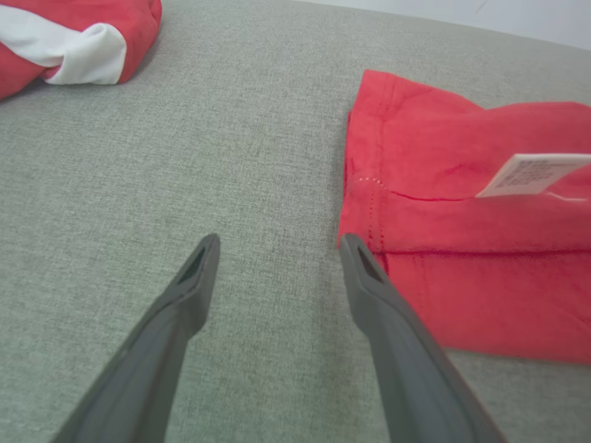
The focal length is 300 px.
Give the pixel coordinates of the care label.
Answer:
[535,174]

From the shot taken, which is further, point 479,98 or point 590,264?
point 479,98

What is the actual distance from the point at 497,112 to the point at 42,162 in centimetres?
23.4

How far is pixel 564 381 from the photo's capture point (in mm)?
116

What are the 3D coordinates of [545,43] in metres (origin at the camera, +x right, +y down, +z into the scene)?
(0.258, -0.185, 0.315)

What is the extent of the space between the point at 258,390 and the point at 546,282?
0.406 ft

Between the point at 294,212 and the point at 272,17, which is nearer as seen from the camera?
the point at 294,212

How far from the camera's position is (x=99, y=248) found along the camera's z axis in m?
0.126

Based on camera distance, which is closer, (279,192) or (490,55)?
(279,192)

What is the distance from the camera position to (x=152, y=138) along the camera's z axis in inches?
6.35

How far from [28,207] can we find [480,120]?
22.1 cm

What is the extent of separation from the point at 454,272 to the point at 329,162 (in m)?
0.080

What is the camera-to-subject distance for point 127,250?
0.127m

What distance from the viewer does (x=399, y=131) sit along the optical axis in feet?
0.480

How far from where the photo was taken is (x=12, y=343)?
0.106 metres

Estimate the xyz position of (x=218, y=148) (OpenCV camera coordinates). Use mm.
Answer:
(-42, -39, 160)

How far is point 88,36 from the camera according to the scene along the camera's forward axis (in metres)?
0.159

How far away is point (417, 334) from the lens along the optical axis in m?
0.068
